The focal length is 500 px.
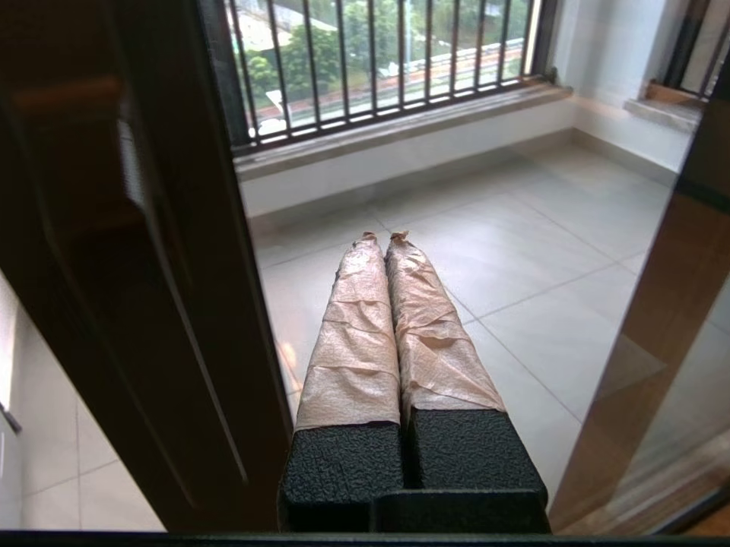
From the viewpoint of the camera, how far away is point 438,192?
217.0 cm

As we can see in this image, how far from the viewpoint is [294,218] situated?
201.0 centimetres

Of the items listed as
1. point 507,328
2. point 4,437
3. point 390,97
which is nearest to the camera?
point 4,437

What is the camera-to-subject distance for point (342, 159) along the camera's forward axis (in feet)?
6.577

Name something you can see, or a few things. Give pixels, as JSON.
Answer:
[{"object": "short bar handle", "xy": [135, 182]}]

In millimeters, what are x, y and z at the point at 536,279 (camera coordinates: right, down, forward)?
(598, 23, 1757)

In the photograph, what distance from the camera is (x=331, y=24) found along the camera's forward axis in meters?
1.823

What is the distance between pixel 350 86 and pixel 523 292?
3.494 feet

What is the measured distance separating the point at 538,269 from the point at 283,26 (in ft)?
4.123

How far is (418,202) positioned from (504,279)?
548 mm

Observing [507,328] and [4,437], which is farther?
[507,328]

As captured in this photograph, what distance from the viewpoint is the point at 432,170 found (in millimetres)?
2260

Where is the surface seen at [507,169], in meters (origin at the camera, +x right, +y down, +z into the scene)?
(0.652, -0.477, 2.304)

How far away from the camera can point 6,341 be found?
140.5 cm

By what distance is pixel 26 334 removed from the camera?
1.533m

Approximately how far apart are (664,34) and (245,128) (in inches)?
70.50

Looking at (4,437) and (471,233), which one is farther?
(471,233)

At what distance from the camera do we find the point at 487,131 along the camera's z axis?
2.308 m
